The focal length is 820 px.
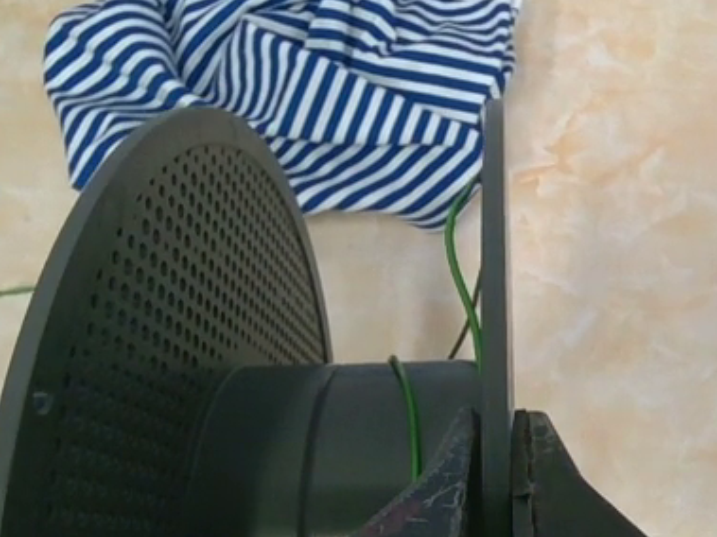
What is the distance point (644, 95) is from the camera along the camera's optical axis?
0.419 m

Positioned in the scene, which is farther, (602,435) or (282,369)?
(602,435)

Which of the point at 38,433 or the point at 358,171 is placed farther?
the point at 358,171

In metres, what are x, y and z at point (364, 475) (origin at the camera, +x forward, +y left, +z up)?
(0.164, -0.001, -0.041)

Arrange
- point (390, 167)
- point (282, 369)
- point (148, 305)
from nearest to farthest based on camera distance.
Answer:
point (148, 305) < point (282, 369) < point (390, 167)

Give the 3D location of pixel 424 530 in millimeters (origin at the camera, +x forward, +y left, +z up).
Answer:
(88, -7, -28)

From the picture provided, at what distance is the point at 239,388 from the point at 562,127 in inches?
11.44

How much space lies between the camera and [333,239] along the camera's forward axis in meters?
0.424

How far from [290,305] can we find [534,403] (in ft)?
0.662

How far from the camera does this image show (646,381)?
0.377 meters

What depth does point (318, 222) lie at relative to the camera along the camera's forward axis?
0.428 metres

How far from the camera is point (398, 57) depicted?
397 mm

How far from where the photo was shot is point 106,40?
0.426 m

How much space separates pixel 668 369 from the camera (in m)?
0.376

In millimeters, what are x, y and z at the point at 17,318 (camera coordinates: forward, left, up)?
(441, 162, -26)

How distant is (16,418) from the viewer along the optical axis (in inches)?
4.72

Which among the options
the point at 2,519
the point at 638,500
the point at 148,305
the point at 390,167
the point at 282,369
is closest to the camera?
the point at 2,519

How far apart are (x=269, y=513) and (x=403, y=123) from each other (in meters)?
0.256

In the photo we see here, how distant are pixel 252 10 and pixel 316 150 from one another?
7.9 cm

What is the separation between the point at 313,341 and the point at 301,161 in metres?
0.190

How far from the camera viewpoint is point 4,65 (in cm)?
48.3

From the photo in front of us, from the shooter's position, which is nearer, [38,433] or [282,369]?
[38,433]

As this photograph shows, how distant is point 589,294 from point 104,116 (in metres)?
0.250
